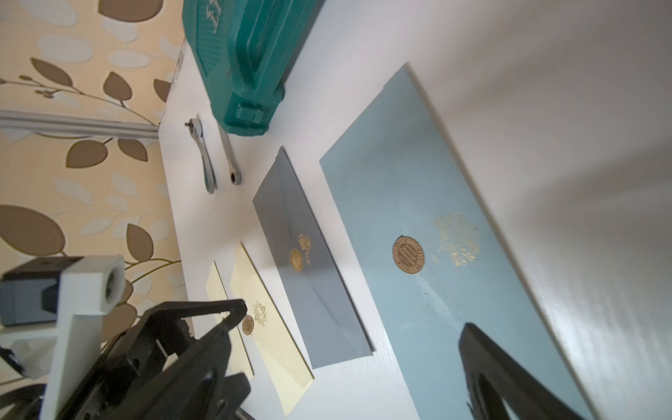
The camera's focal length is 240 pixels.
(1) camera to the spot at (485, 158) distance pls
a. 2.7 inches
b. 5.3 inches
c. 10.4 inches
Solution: b
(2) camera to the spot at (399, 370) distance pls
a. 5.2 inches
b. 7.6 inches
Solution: b
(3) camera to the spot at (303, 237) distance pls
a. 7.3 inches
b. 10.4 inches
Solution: b
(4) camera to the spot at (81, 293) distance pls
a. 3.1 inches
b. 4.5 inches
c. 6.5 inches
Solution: c
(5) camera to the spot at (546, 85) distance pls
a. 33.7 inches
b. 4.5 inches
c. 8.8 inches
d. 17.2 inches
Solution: b
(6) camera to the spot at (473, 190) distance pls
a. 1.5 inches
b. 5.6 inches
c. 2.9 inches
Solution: b
